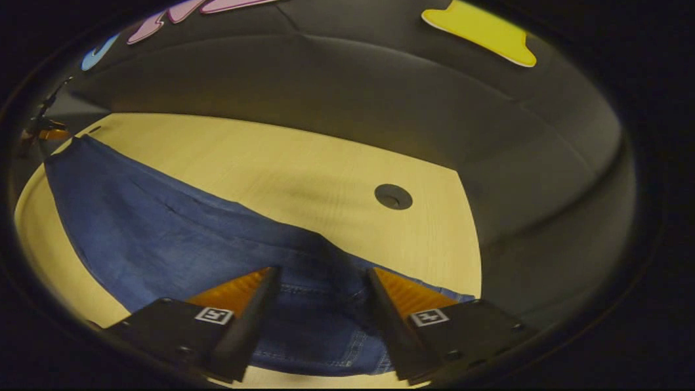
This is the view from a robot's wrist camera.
<question>How much distance separates the camera from point (x=323, y=65)?</question>
<answer>About 23.5 cm from the camera.</answer>
<question>What's the distance from my viewpoint to point (x=364, y=44)?</question>
<answer>It's 20.3 cm away.</answer>
<question>Could you estimate how far point (x=367, y=159) is from the camera?</question>
<answer>Somewhere near 31.7 cm.</answer>
<question>How far back from the lens is point (x=257, y=149)?</question>
<answer>About 27.7 cm.</answer>
<question>Point (x=348, y=319) is it farther from camera than point (x=289, y=266)? (yes/no)</question>
<answer>no</answer>
<question>Please tell me the depth of point (x=450, y=168) as seen from the camera.</question>
<answer>I'd estimate 36.0 cm.</answer>
